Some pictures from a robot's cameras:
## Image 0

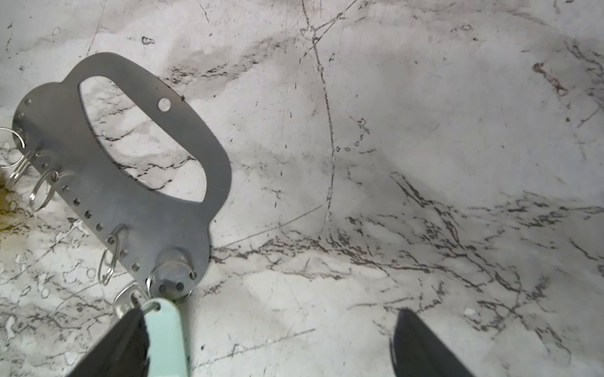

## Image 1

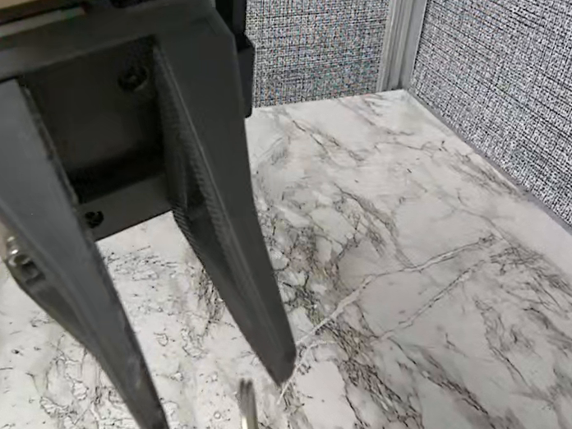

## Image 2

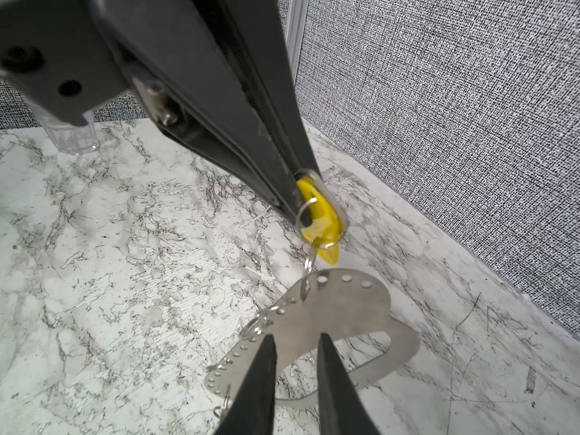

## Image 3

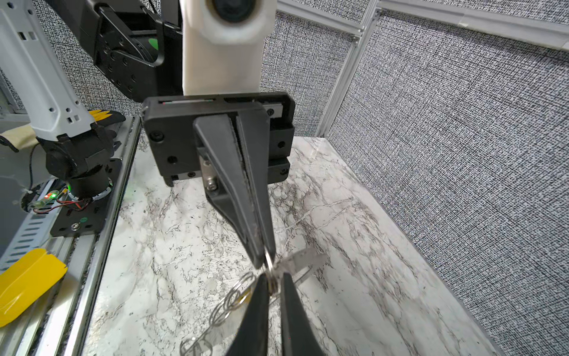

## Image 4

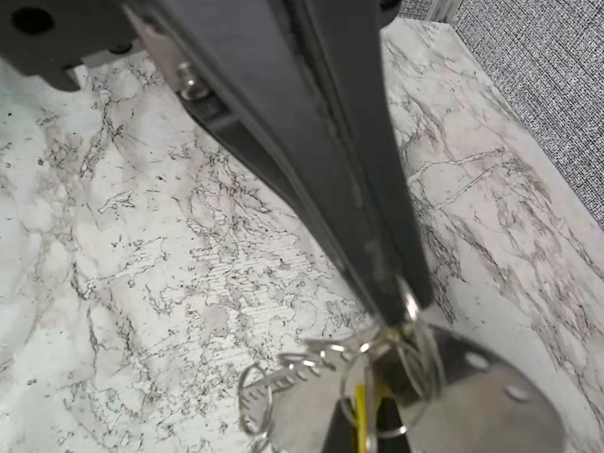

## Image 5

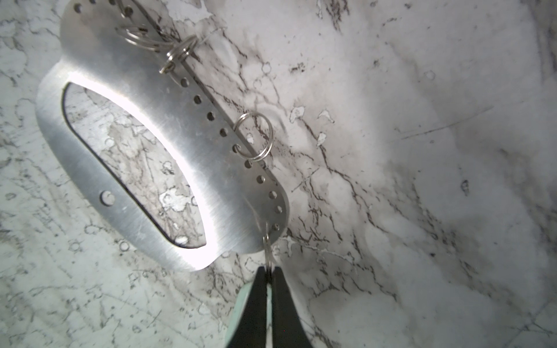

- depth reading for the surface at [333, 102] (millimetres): 106
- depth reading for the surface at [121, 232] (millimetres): 109
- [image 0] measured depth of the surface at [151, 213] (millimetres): 189
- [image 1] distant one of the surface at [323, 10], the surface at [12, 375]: surface at [323, 10]
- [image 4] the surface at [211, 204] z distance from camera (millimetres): 402
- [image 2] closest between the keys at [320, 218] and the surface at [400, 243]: keys at [320, 218]
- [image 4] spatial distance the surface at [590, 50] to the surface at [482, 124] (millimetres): 194
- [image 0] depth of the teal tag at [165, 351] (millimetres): 184
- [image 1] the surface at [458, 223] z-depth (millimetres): 619
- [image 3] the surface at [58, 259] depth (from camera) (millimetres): 304
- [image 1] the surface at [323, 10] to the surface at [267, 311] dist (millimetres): 782
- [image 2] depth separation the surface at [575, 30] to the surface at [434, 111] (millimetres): 180
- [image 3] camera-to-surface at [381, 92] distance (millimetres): 683
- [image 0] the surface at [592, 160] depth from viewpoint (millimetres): 173
